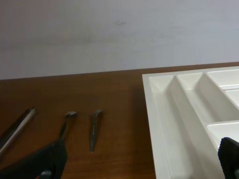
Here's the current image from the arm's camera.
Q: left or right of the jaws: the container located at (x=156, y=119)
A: My answer: right.
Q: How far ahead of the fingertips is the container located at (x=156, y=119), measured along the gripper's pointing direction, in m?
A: Approx. 0.162 m.
